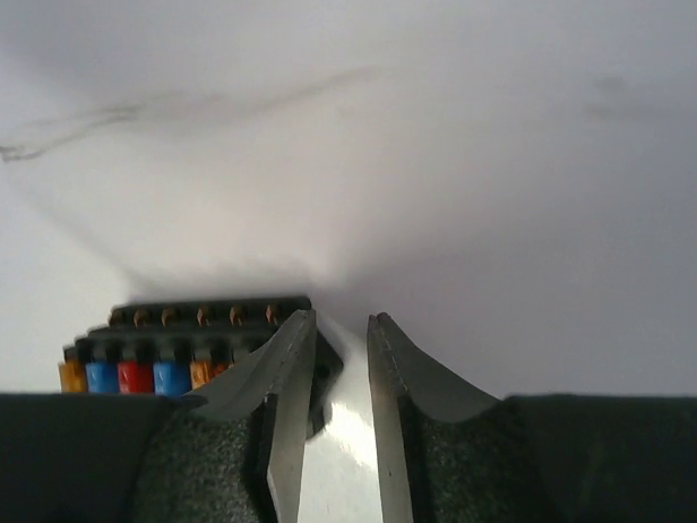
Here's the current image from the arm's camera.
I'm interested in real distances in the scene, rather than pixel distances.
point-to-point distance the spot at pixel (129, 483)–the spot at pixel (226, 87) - 16 centimetres
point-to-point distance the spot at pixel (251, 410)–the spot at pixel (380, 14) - 13 centimetres
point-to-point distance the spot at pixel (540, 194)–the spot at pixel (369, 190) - 5 centimetres
